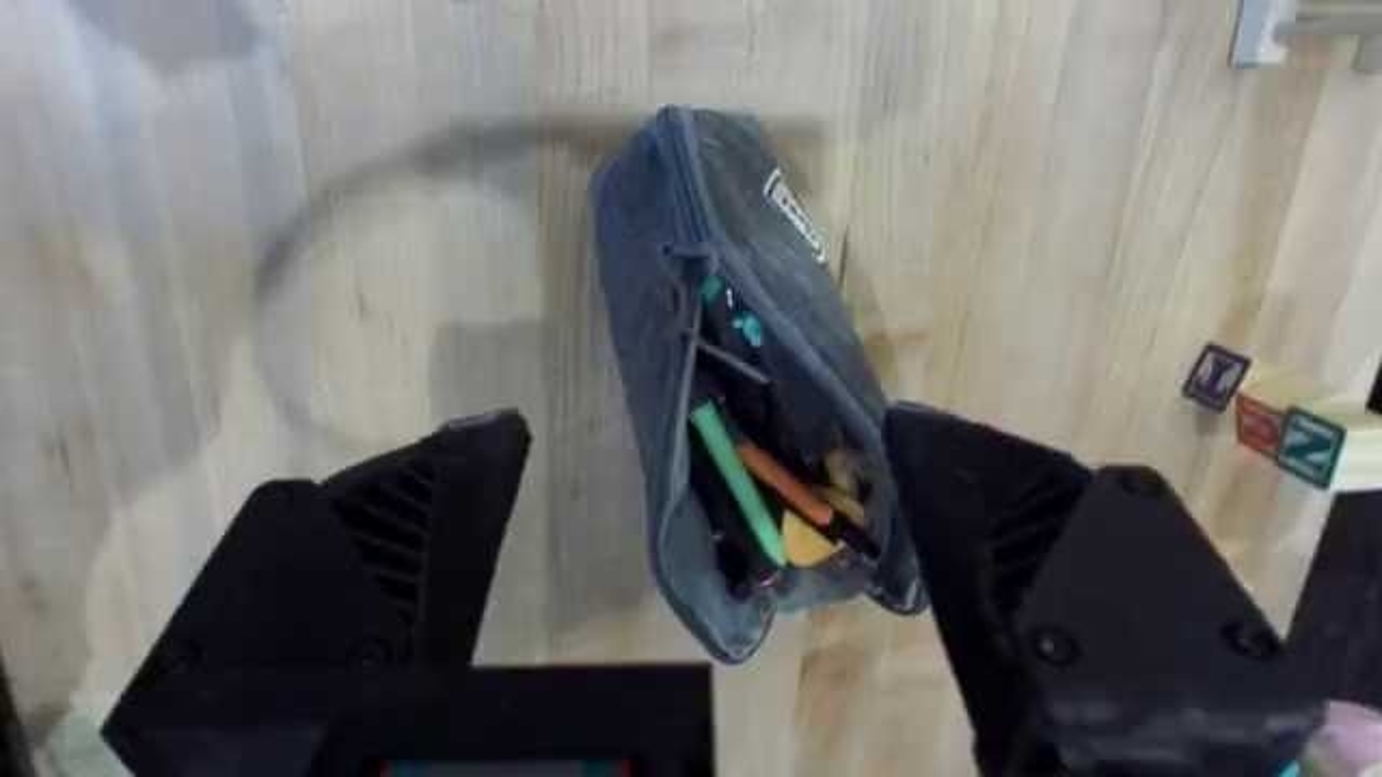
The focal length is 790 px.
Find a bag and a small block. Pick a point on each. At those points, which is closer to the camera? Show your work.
Bag: pixel (737, 344), depth ~ 28.0 cm
Small block: pixel (1221, 365), depth ~ 39.7 cm
Depths: 28.0 < 39.7
Closer: bag
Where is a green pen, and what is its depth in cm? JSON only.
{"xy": [707, 421], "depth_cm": 31.7}
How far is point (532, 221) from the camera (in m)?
0.33
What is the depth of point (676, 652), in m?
0.42
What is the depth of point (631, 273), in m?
0.29
